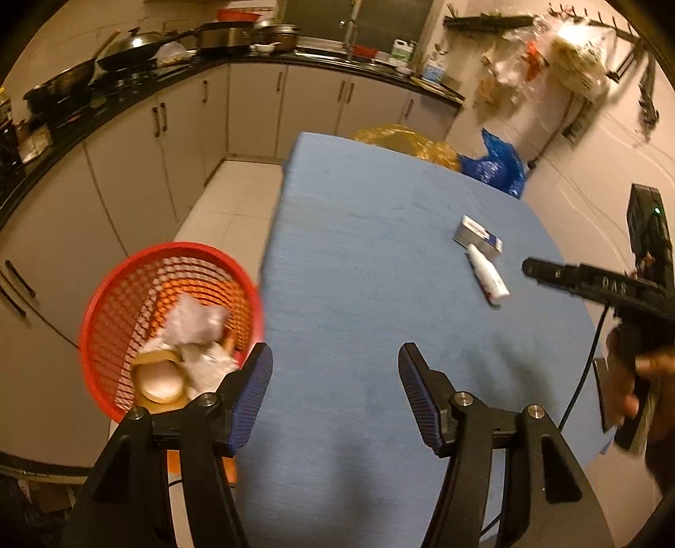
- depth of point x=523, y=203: 61.7 centimeters.
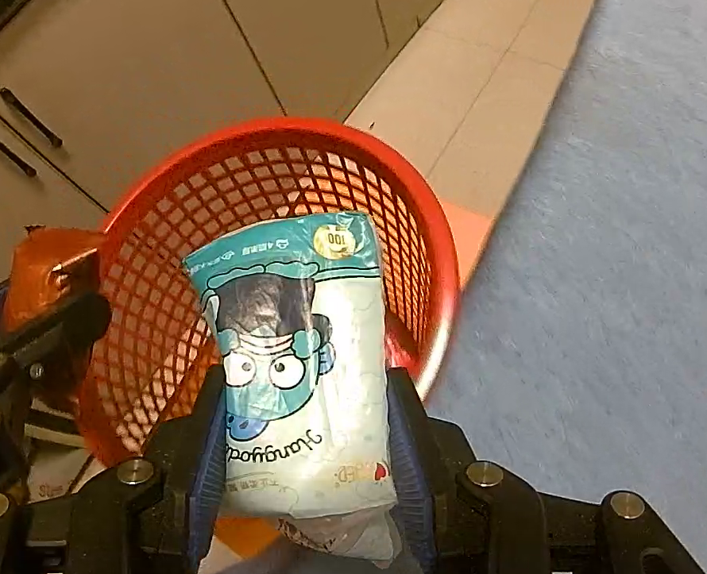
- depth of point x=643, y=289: 18.4 centimeters.
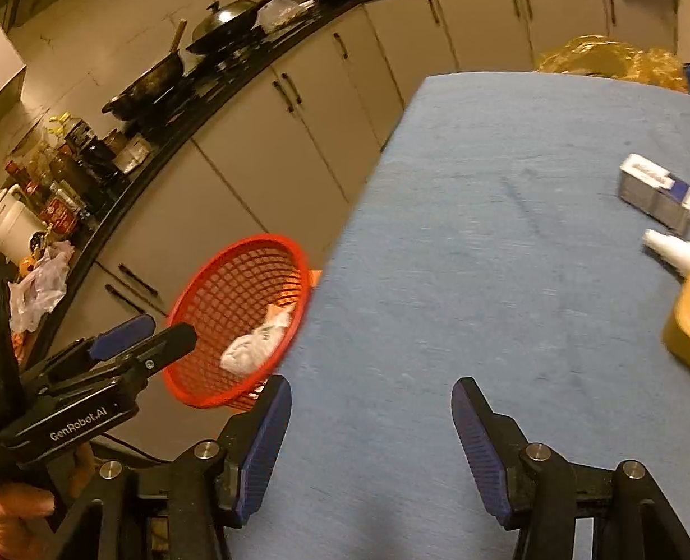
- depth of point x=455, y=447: 19.4 centimeters.
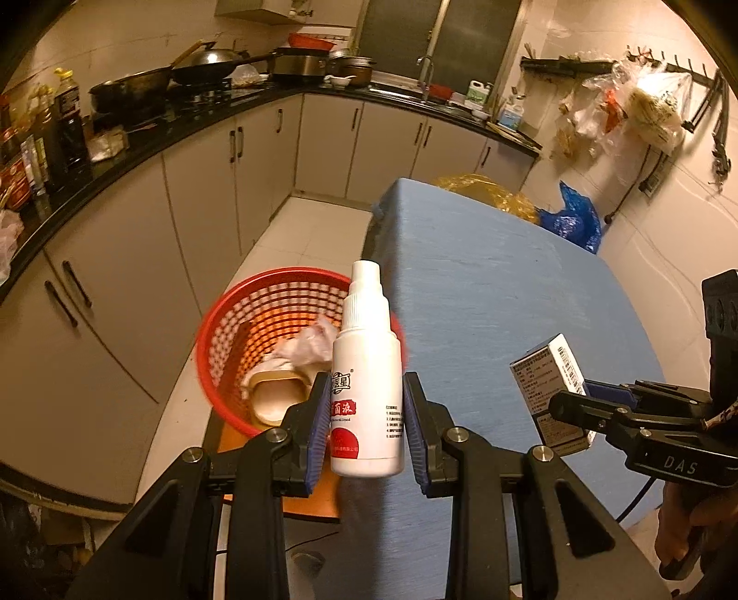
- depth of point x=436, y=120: 131.3 centimeters.
